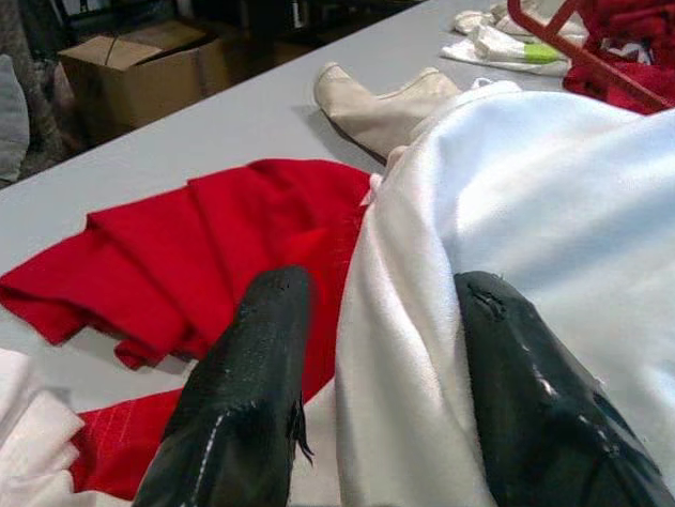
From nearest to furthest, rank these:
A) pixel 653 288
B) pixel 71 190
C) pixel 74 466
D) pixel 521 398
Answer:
pixel 521 398 → pixel 653 288 → pixel 74 466 → pixel 71 190

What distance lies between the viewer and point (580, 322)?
0.09 m

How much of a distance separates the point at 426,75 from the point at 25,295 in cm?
46.7

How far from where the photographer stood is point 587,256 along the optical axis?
0.10 metres

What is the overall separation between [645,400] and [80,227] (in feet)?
1.18

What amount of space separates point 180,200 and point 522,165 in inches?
10.11

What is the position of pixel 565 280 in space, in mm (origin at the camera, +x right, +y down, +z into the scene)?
(51, 6, 98)

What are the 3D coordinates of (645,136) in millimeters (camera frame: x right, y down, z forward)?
(74, -28, 103)

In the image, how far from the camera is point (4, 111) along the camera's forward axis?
862 millimetres

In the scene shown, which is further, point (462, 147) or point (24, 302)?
point (24, 302)

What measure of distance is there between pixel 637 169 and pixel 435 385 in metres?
0.07

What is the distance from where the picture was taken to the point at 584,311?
0.09 m

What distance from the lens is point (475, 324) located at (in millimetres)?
79

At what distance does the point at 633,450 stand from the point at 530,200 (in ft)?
0.20

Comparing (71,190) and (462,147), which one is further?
(71,190)

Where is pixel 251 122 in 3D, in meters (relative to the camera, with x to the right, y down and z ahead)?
(-0.093, -0.142, 0.472)

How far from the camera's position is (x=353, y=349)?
3.58 inches

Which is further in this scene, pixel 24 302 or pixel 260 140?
pixel 260 140

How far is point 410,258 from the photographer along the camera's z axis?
0.303ft

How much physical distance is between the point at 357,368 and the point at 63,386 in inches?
8.14

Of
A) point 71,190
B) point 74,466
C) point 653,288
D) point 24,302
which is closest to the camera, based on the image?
point 653,288

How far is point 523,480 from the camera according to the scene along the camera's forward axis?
0.06 meters

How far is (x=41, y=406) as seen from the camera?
0.19 meters
